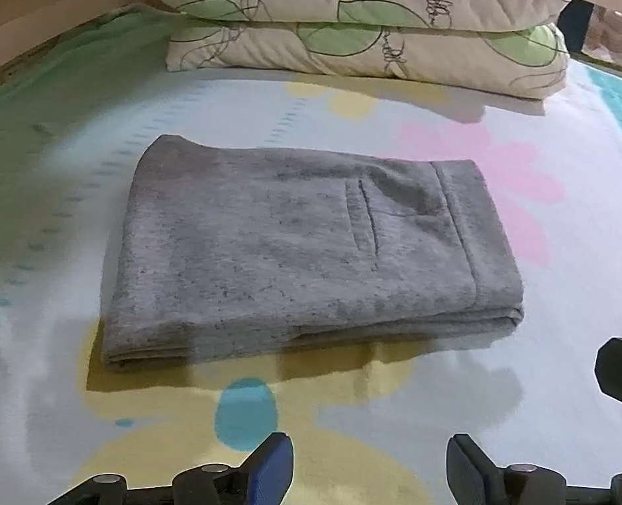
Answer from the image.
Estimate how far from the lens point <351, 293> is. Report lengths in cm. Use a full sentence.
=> Point <351, 293> lies at roughly 31.5 cm from the camera.
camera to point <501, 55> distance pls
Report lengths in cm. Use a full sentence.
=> Relative to the camera, point <501, 55> sits at a depth of 68.2 cm.
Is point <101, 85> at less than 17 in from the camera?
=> No
